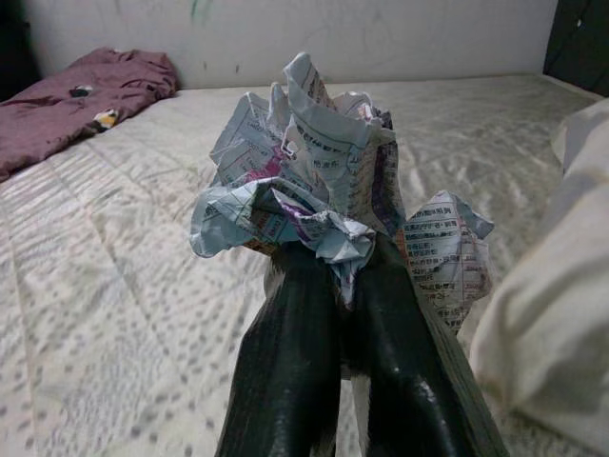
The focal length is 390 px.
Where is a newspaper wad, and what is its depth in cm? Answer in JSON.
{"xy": [305, 159], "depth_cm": 8.5}
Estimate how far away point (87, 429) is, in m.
0.270
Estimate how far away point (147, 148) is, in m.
0.831
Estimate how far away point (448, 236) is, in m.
0.109
